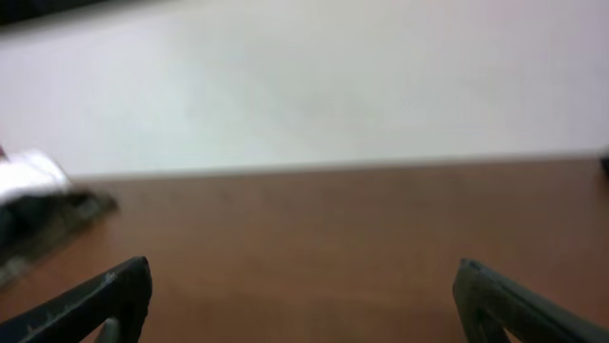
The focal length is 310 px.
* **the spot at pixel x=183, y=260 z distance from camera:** 44 cm.
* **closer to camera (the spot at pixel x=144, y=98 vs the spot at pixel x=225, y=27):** The spot at pixel x=225, y=27.
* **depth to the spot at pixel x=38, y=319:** 6 cm.
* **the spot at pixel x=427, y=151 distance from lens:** 59 cm.
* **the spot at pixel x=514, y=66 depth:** 50 cm.
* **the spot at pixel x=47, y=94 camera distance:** 75 cm.
